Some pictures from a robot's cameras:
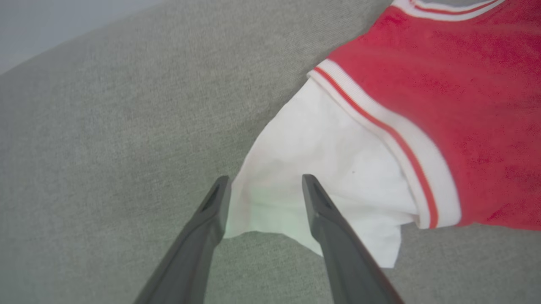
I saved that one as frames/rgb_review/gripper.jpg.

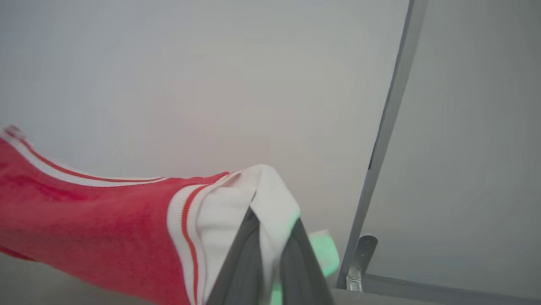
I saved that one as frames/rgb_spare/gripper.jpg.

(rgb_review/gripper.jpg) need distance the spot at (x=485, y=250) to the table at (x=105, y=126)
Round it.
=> Best guess: 32cm.
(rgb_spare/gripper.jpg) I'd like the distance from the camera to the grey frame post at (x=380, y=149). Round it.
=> Its depth is about 36cm.
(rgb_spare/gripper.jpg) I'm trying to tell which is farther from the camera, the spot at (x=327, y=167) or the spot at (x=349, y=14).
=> My answer is the spot at (x=327, y=167).
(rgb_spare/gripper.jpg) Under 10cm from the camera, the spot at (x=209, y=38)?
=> No.
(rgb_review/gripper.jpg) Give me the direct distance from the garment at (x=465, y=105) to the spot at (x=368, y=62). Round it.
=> Best guess: 8cm.
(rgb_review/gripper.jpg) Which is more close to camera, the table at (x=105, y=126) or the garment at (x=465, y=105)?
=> It's the garment.
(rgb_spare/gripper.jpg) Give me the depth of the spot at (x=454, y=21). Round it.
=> Roughly 29cm from the viewpoint.
